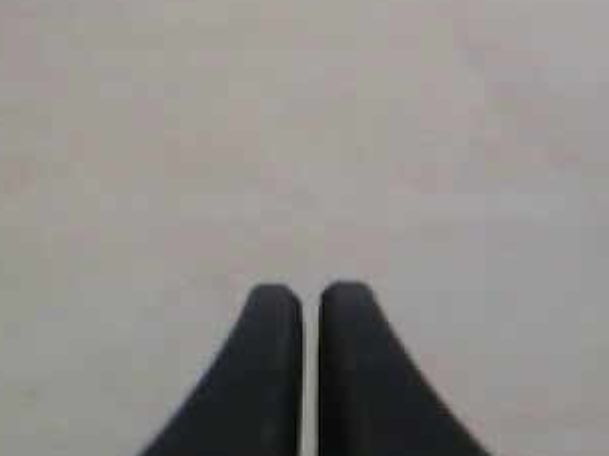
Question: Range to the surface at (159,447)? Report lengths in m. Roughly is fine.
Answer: Roughly 0.08 meters.

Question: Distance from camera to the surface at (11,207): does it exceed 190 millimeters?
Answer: yes

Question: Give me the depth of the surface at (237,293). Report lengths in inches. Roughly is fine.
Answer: About 14 inches from the camera.

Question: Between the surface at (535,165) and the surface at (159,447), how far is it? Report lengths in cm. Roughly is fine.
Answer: Just about 34 centimeters.

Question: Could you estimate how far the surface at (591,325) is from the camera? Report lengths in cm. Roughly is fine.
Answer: The depth is 34 centimeters.

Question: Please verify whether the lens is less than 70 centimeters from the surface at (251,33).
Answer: yes

